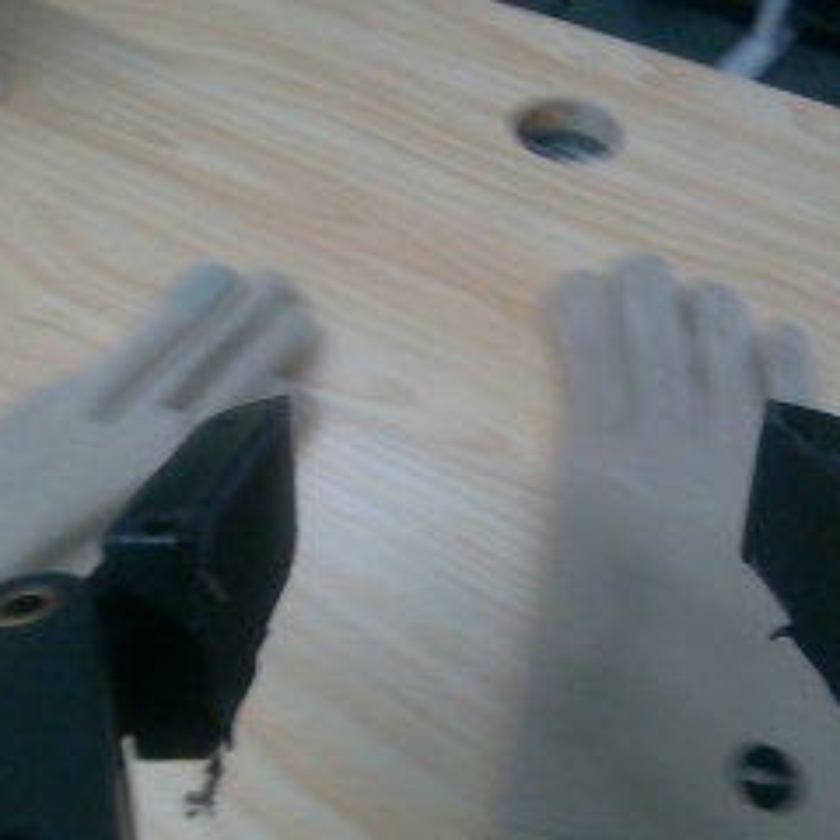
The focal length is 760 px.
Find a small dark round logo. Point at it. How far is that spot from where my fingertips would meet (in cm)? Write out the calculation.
Where the fingertips would meet: at (507, 463), depth ≈ 11.2 cm
Small dark round logo: at (771, 778), depth ≈ 17.6 cm
Forward = object depth - fingertip depth = 17.6 - 11.2 = 6.4 cm
Right of the fingertips ≈ 6.7 cm
Down from the fingertips ≈ 7.7 cm
Straight-line distance = √(forward² + right² + down²) = √(6.4² + 6.7² + 7.7²) = 12.0 cm
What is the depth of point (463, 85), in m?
0.37
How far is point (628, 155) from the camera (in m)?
0.34
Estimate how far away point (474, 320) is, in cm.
27.7
